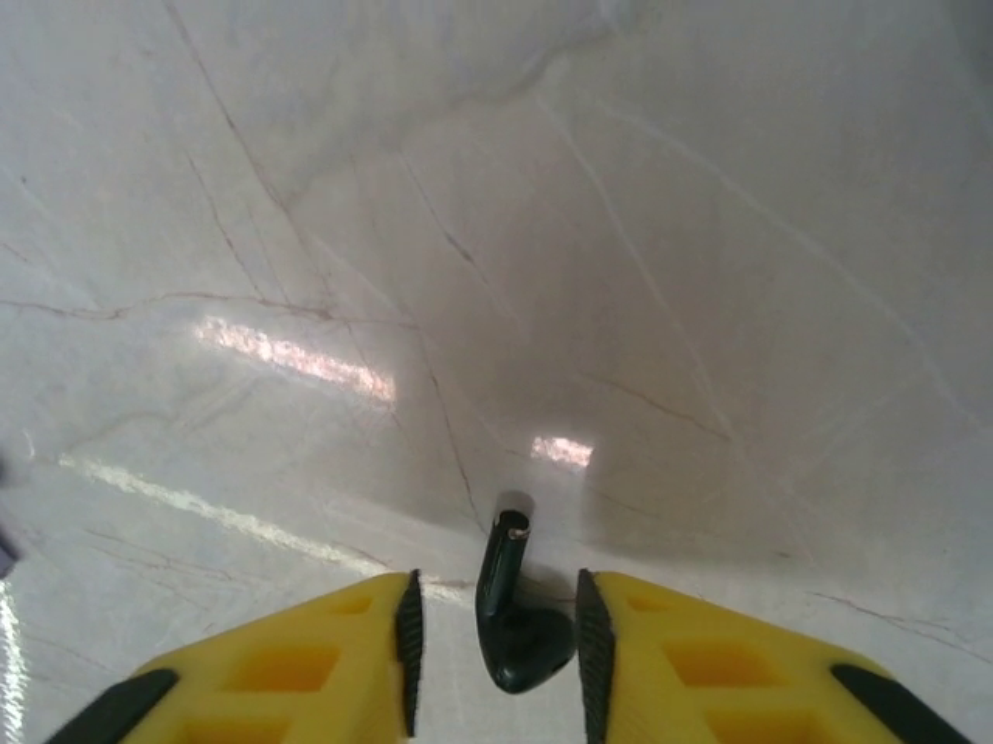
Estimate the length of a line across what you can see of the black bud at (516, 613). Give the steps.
Actual size: about 2.6 cm
Endpoints: (487, 546), (546, 681)
Size in pixels = sqrt((546 - 487)^2 + (681 - 546)^2) = 147 px
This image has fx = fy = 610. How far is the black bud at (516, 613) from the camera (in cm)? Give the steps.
Depth = focal length * actual size / size in pixels = 610 * 2.6 / 147 = 10.8 cm
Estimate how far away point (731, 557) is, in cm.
9.7
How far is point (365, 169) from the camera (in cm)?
8.1
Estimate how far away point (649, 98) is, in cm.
7.1
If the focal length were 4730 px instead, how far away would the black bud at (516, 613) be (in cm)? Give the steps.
Depth = focal length * actual size / size in pixels = 4730 * 2.6 / 147 = 83.7 cm
